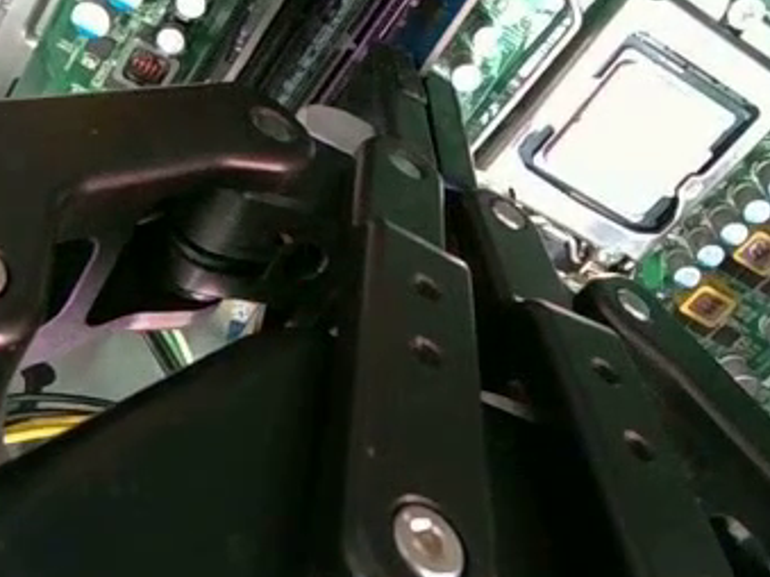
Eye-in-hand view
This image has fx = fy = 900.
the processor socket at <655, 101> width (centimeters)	5.4
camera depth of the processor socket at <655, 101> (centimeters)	18.8
